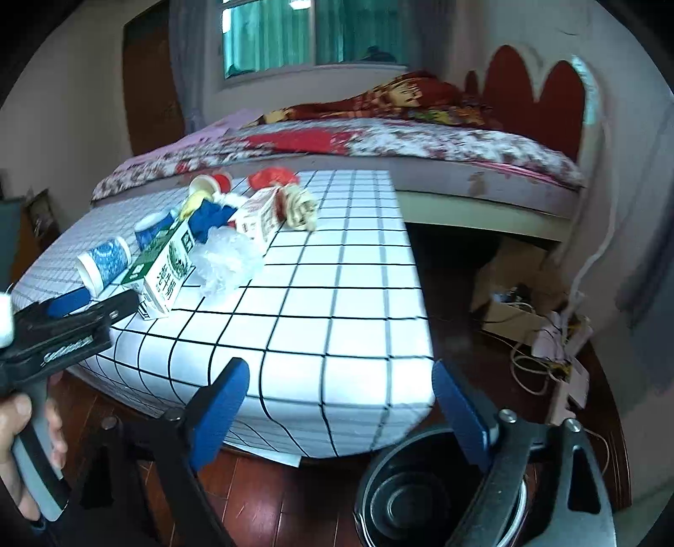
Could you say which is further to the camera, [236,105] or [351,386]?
[236,105]

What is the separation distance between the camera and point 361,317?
211mm

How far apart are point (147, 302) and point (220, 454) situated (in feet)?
1.52

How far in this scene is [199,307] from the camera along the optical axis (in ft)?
0.76

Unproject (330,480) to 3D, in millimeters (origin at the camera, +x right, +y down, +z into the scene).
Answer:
(-20, 404, 439)

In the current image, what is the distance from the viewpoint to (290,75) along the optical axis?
4.931 ft

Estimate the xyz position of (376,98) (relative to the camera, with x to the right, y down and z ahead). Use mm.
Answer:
(213, -1105, 1186)

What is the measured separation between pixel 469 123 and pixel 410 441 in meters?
1.42

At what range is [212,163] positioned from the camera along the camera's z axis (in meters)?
0.63

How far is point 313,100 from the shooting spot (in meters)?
1.62

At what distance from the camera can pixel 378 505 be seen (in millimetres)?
387

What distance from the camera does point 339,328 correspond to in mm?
202

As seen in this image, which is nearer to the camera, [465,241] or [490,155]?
[490,155]

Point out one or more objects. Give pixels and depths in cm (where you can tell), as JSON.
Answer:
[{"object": "black bin", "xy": [404, 497], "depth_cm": 40.5}, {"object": "cardboard box", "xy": [514, 302]}, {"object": "table", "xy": [337, 320], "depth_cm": 21.0}]

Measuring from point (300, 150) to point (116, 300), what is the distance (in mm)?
602

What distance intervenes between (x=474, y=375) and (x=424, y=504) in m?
0.37

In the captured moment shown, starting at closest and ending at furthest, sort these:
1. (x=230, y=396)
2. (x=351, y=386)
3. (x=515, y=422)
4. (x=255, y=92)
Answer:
(x=515, y=422) → (x=230, y=396) → (x=351, y=386) → (x=255, y=92)

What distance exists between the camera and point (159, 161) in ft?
2.13
